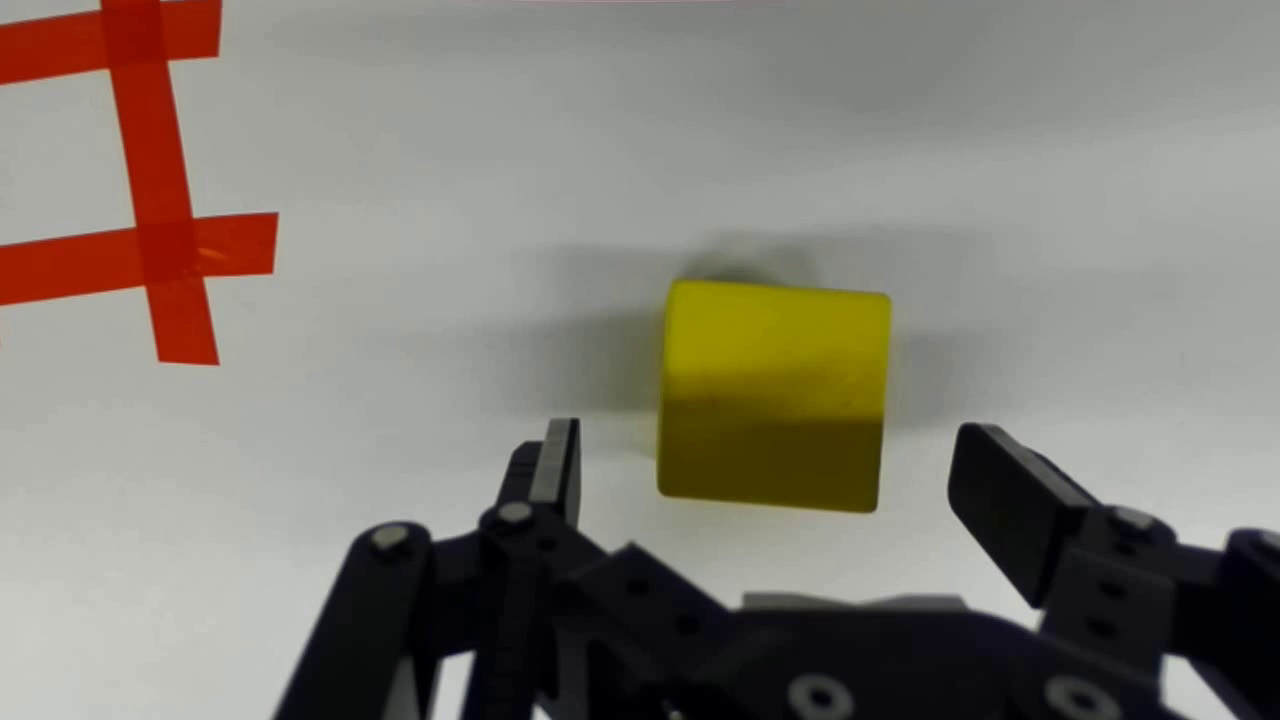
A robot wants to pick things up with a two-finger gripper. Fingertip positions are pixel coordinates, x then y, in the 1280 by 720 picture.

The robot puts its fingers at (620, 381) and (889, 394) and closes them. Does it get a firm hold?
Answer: Yes

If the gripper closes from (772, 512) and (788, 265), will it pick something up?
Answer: Yes

